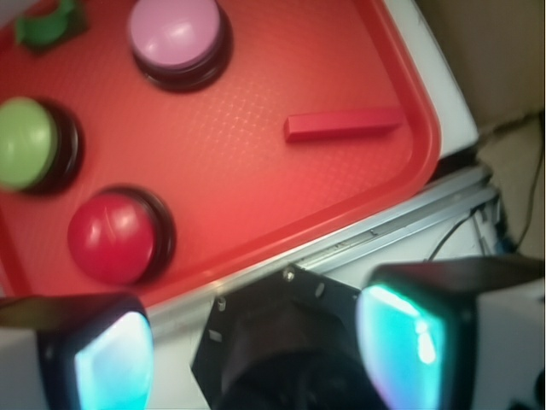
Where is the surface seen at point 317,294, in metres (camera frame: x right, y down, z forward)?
(0.049, 0.071, 0.234)

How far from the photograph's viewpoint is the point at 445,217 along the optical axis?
24.5 centimetres

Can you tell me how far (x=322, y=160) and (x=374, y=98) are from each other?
7.3cm

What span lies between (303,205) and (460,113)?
0.568 feet

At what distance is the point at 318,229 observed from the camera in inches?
9.36

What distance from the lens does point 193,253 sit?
253 mm

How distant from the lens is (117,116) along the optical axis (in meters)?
0.253

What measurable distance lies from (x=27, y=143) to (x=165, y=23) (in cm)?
15.2

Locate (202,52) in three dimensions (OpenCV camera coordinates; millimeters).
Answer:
(-46, -128, 225)

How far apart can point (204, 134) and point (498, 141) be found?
27.3 centimetres

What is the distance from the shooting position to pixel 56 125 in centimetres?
22.9

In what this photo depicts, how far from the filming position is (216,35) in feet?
0.736

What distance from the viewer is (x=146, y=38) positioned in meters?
0.220

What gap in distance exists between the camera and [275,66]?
0.253 m

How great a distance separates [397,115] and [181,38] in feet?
0.630

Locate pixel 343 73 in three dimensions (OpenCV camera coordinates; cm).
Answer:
(7.7, -12.3, 25.2)

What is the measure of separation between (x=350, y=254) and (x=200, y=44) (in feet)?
0.707

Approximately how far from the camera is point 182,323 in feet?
0.814
